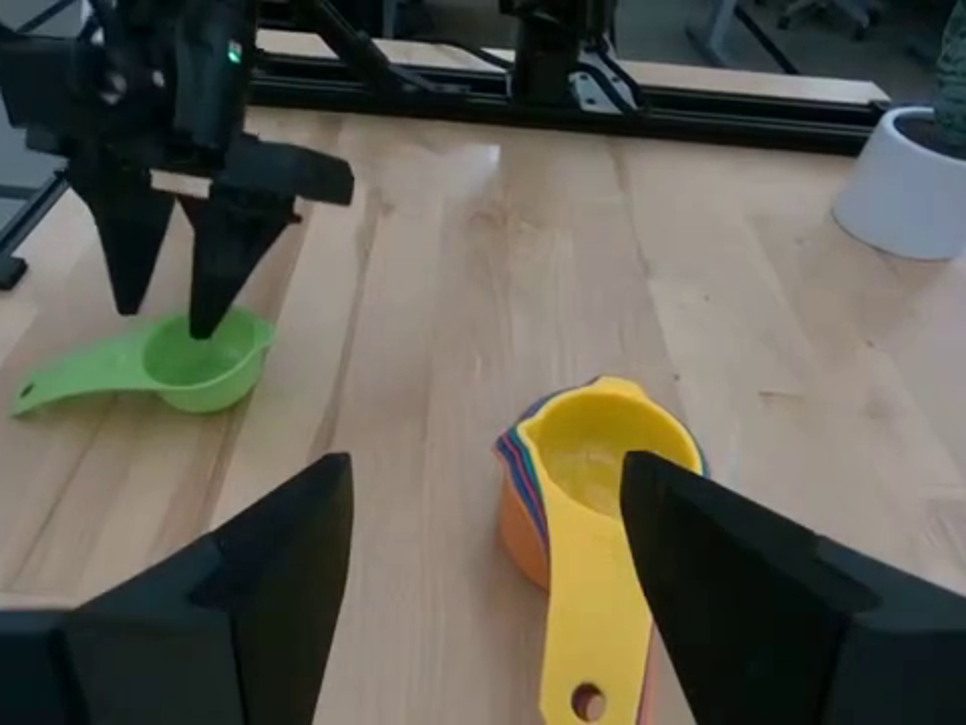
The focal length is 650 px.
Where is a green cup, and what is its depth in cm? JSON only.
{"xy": [202, 373], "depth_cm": 33.9}
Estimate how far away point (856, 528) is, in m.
0.306
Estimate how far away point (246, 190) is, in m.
0.285
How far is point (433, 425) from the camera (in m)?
0.335
